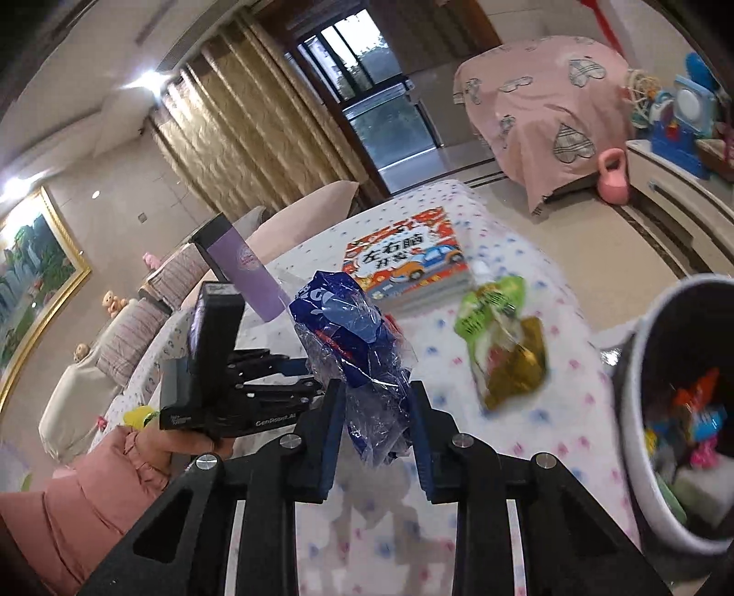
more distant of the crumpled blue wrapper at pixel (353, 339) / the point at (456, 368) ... the point at (456, 368)
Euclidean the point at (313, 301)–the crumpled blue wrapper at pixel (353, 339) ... 0.03 meters
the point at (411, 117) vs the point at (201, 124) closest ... the point at (201, 124)
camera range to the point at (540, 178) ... 0.98 meters
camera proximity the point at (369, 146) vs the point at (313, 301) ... the point at (313, 301)
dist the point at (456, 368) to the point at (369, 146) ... 3.73 meters
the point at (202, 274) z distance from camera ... 2.10 meters
